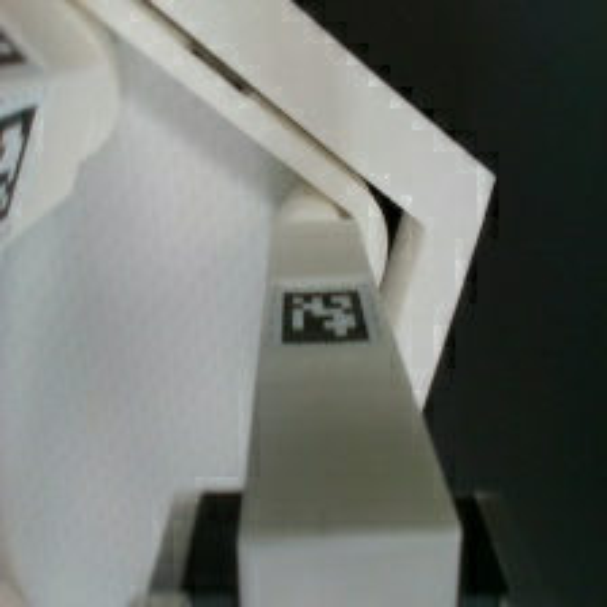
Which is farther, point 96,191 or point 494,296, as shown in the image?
point 494,296

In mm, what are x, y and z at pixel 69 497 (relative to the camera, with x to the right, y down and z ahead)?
(-115, 54, 207)

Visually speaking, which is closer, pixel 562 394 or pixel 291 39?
pixel 291 39

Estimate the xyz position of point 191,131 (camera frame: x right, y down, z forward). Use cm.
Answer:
(-4.9, -3.9, 17.9)

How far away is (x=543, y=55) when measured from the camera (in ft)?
0.60

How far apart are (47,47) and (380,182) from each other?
0.358ft

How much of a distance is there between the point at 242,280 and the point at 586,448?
0.18m

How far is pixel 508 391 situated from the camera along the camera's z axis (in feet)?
0.69

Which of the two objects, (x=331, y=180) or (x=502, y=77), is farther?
(x=502, y=77)

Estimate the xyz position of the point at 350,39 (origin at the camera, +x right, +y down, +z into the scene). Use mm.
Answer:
(18, -61, 178)

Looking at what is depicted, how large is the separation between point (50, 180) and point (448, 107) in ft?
0.50

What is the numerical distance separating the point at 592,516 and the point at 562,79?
0.434ft

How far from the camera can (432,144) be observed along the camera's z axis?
16.0 cm

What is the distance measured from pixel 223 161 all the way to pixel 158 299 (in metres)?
0.05

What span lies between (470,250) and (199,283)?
0.376 feet

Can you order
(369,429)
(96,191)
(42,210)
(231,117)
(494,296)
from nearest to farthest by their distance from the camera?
(369,429), (42,210), (231,117), (96,191), (494,296)

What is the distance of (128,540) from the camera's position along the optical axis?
212 mm

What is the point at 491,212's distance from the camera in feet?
0.64

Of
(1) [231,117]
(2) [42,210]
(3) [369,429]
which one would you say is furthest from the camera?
(1) [231,117]

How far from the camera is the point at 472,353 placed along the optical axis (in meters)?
0.21

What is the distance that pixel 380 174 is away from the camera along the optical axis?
0.527 ft

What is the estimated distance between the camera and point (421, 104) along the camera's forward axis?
0.605 feet

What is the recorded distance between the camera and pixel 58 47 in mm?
124
